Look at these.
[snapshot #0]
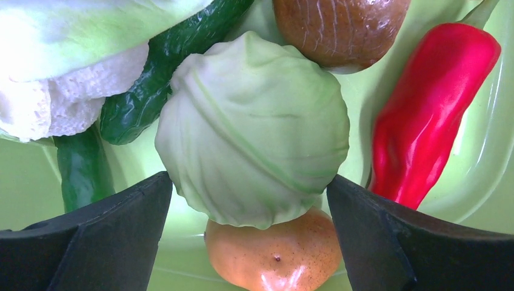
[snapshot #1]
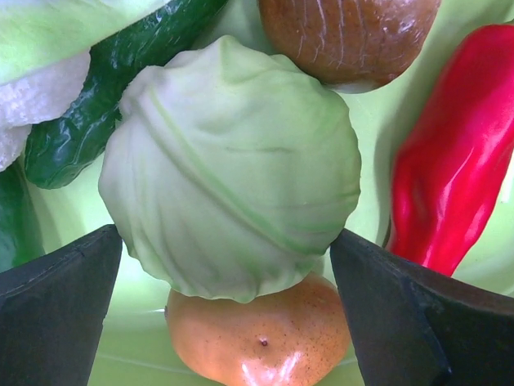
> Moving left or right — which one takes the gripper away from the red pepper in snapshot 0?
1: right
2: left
2
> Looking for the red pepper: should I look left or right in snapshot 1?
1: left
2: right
2
